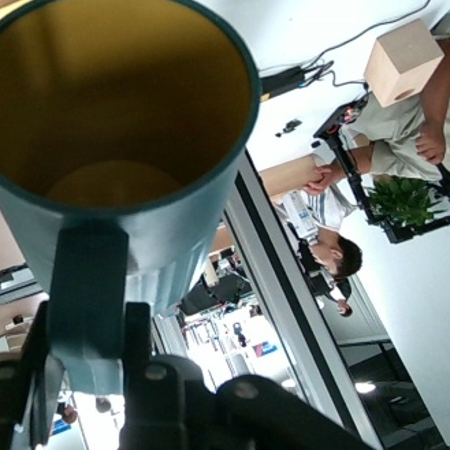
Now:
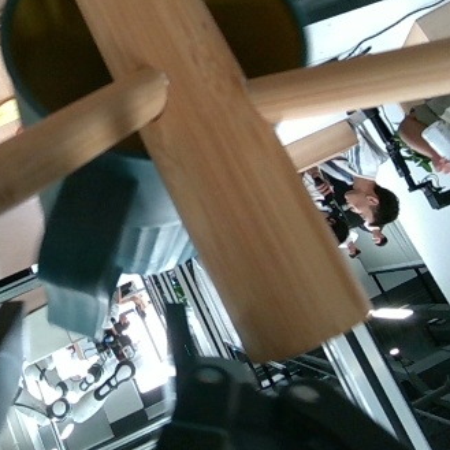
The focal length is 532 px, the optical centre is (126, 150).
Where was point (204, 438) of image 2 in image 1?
on the gripper
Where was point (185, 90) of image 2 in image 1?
out of view
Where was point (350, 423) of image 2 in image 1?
on the gripper
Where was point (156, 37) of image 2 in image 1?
out of view
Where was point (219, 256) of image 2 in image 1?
moved
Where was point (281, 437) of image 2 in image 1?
on the gripper
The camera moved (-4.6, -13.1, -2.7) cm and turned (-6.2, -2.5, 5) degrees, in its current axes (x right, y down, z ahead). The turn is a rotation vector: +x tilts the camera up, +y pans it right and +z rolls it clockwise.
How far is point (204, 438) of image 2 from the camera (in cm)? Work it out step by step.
In image 1: it moves with the camera, so can't triangulate
Depth: about 8.9 cm
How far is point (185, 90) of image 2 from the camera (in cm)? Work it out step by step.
In image 1: out of view, so can't triangulate
Depth: about 9.9 cm
